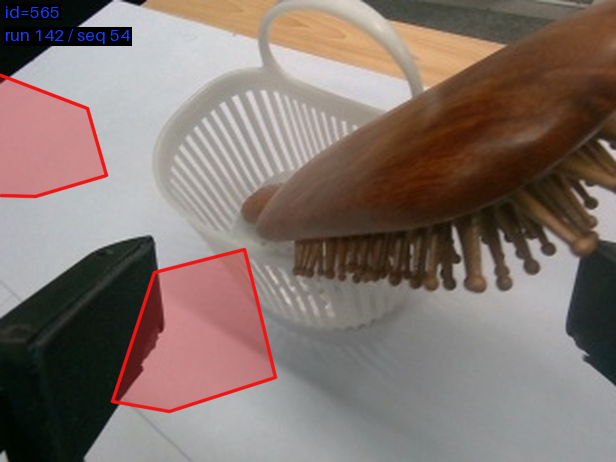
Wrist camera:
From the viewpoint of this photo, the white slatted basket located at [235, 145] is two hundred fifty-three millimetres away.
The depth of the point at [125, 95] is four hundred one millimetres.
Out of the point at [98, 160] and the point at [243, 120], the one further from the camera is the point at [98, 160].
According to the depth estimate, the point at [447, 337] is two hundred twenty-two millimetres from the camera.
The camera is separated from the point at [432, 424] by two hundred one millimetres.
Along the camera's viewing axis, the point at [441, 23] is one thousand three hundred fifty-seven millimetres out.
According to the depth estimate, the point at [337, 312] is two hundred thirteen millimetres from the camera.
